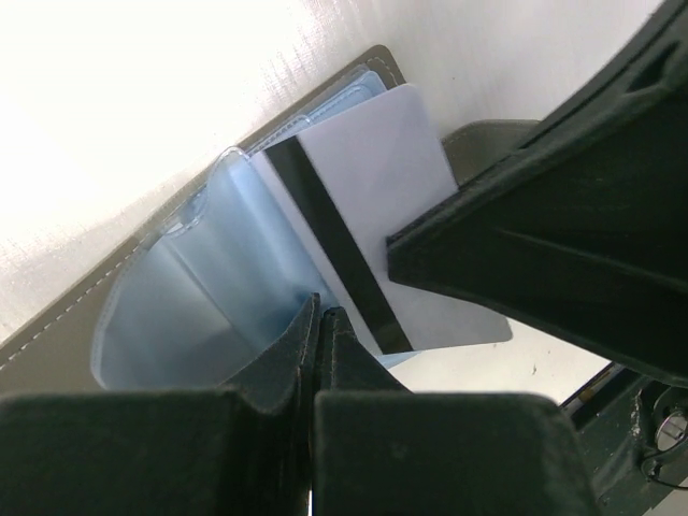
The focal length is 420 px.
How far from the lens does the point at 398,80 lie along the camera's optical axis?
144 mm

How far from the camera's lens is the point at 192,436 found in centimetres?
3.2

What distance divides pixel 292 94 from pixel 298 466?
0.356 feet

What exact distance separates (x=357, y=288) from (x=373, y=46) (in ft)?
0.263

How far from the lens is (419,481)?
0.098 ft

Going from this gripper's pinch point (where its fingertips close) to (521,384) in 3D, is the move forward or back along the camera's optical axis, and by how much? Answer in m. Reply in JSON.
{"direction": "forward", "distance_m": 0.065}

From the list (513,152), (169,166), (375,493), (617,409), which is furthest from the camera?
(617,409)

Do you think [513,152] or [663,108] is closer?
[663,108]

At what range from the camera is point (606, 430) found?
0.261 meters

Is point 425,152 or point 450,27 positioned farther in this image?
point 450,27

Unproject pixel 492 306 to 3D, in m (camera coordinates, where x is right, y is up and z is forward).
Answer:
(0.039, -0.012, 0.113)

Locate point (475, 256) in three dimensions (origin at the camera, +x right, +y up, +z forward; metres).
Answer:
(0.034, 0.002, 0.111)

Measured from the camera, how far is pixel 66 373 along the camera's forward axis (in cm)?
12.8

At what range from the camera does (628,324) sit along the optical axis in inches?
3.80

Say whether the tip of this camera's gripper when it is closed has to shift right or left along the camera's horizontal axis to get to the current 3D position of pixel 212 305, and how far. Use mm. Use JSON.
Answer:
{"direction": "left", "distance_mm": 38}

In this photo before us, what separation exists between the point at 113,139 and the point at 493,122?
0.132 m

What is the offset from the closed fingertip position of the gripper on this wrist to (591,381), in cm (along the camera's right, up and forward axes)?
(15.5, -5.3, 10.4)

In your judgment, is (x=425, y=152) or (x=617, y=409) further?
(x=617, y=409)

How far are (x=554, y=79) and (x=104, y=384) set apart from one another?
0.202 metres

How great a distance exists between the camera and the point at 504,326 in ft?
0.425

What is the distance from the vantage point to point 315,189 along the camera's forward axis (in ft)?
0.412

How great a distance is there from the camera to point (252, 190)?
5.13 inches

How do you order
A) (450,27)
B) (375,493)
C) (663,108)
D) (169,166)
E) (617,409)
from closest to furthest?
(375,493), (663,108), (169,166), (450,27), (617,409)

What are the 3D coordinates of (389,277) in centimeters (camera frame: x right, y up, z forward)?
(1.3, -0.5, 13.0)

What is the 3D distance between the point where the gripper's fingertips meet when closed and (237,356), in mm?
35

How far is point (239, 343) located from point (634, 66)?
13.1 cm

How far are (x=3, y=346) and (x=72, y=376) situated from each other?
2.0 centimetres
